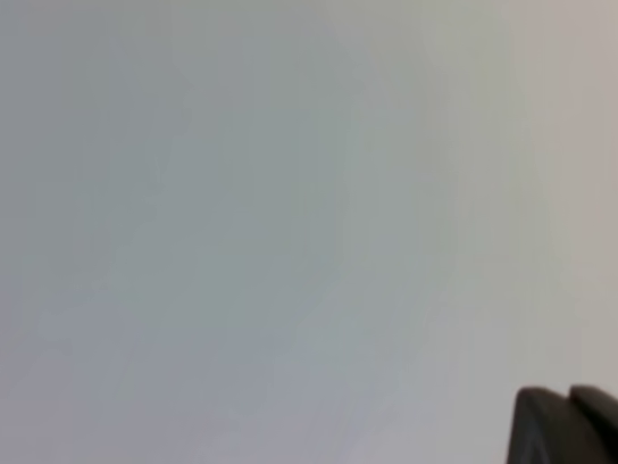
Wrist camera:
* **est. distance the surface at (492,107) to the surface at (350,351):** 6.6 in
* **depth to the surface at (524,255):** 16.8 in
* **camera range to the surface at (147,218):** 15.9 in
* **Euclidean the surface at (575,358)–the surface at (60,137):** 13.3 in
